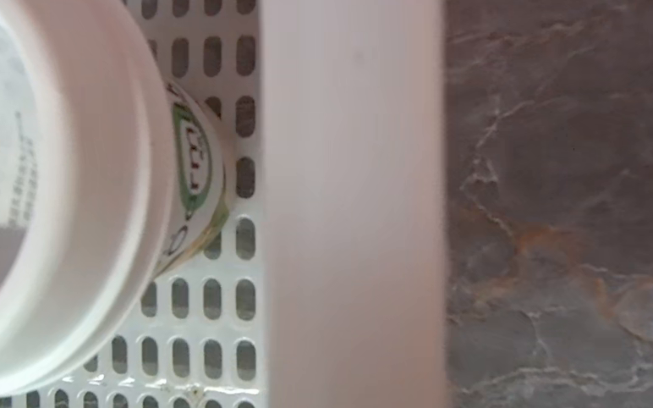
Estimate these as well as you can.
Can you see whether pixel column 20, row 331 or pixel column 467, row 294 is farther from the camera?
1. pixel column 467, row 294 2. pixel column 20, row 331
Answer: 1
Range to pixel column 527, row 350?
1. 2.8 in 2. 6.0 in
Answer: 2
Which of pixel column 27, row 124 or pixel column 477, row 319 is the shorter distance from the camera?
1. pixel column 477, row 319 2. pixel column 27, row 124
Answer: 2
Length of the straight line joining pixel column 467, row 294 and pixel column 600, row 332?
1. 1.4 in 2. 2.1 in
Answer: 1
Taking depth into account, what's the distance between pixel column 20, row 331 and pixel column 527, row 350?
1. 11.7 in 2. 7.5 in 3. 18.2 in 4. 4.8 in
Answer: 4
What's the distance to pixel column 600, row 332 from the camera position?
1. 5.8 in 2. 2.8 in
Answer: 1
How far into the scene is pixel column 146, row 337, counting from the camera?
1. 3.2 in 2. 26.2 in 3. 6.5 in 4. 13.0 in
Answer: 3
